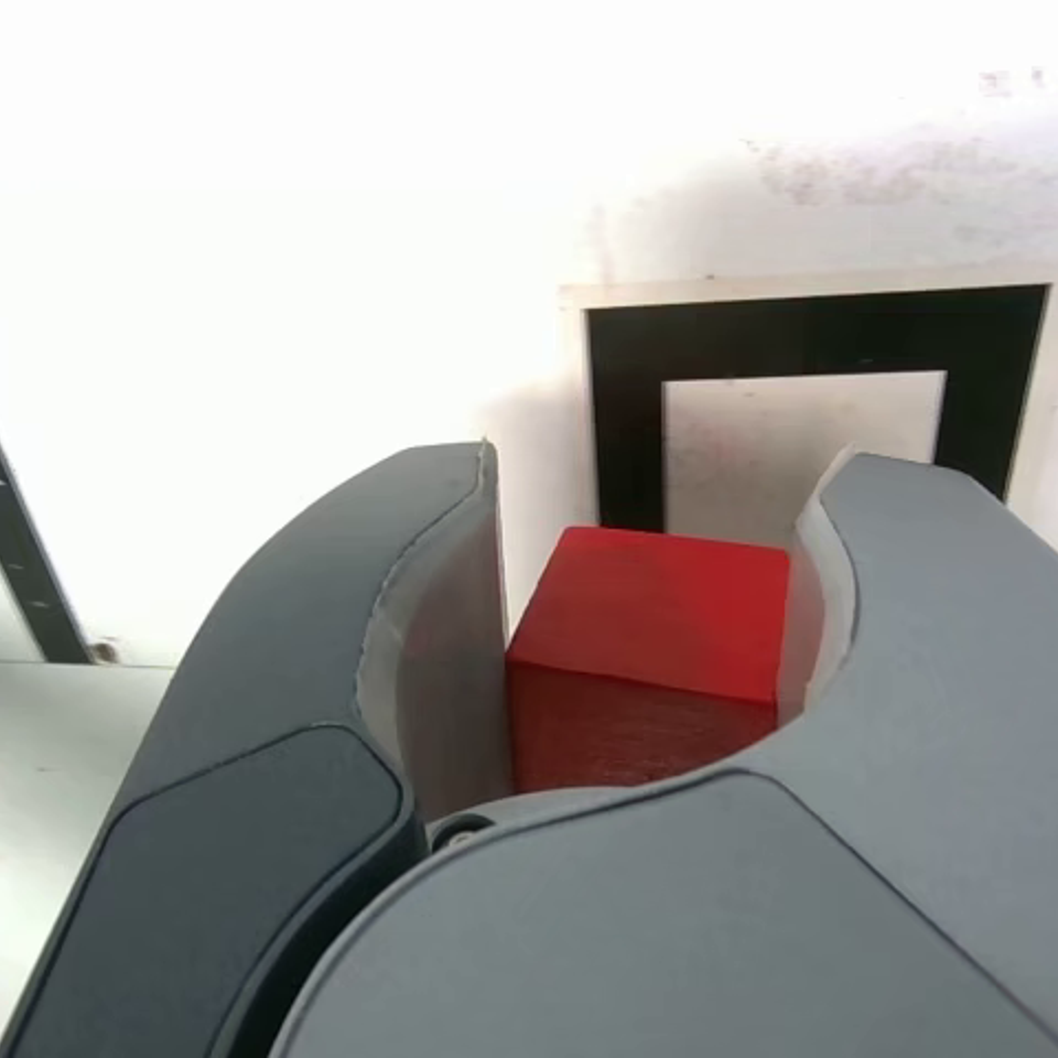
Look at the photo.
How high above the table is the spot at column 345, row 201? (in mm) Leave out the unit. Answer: 0
